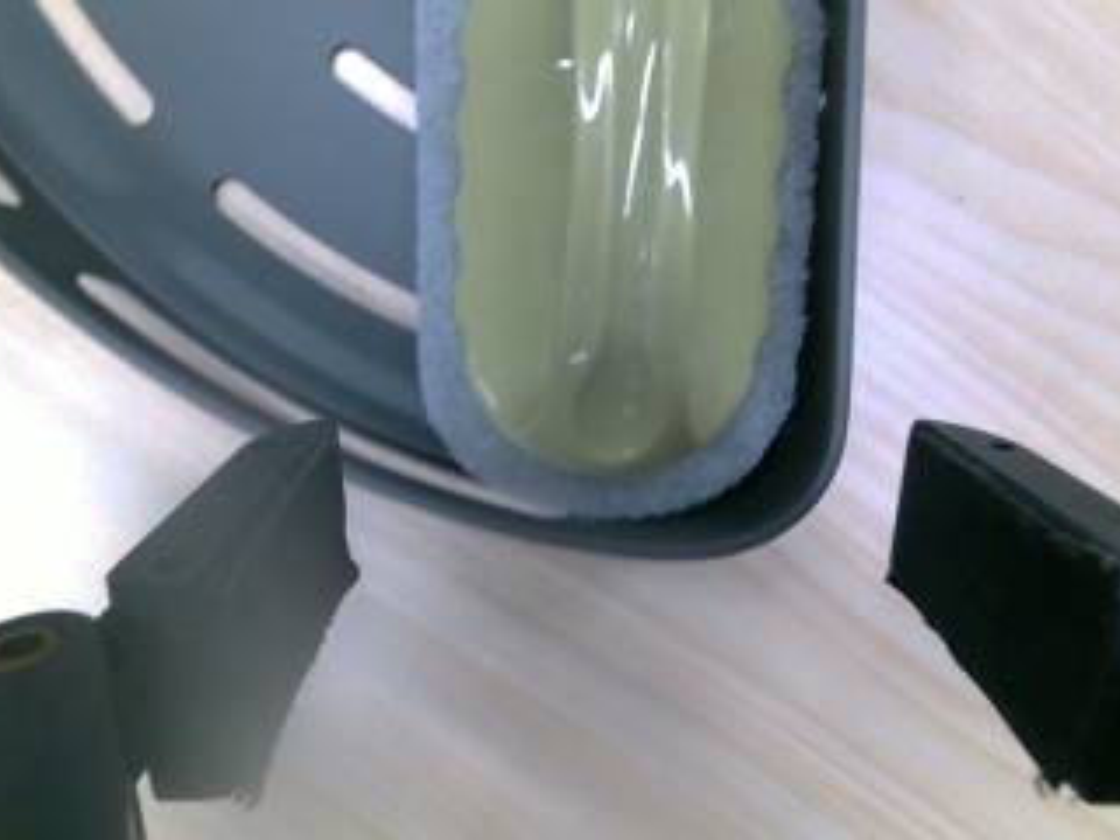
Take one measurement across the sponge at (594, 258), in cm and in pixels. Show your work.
Real span: about 7.7 cm
Edge pixels: (418, 258), (806, 258)
Span in pixels = 806 - 418 = 388 px
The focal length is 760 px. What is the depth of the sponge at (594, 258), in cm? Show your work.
Distance = focal length * real span / span in pixels = 760 * 7.7 / 388 = 15.1 cm
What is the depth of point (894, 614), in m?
0.193
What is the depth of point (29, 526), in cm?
19.0
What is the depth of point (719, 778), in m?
0.201
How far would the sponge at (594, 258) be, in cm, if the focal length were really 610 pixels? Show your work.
Distance = focal length * real span / span in pixels = 610 * 7.7 / 388 = 12.1 cm
